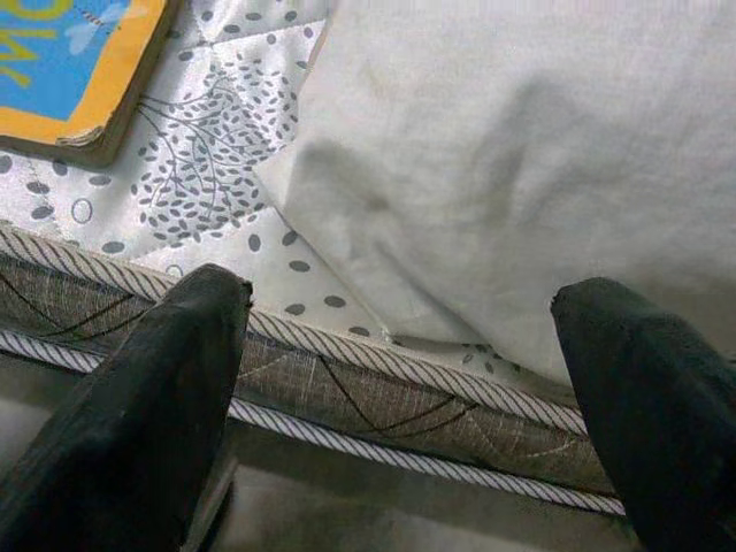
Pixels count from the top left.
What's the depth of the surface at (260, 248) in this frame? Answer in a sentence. The distance from the camera to the surface at (260, 248) is 210 millimeters.
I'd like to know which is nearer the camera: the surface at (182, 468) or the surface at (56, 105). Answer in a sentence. Of the surface at (56, 105) and the surface at (182, 468), the one nearer the lens is the surface at (182, 468).
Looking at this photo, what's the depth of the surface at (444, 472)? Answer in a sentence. From where the picture was taken, the surface at (444, 472) is about 241 millimeters away.
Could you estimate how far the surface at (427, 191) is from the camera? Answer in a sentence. Along the camera's viewing axis, the surface at (427, 191) is 150 millimeters out.
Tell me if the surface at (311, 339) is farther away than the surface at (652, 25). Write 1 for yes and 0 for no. 1
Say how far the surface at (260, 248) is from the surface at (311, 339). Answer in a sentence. From the surface at (260, 248) to the surface at (311, 339) it is 48 millimeters.
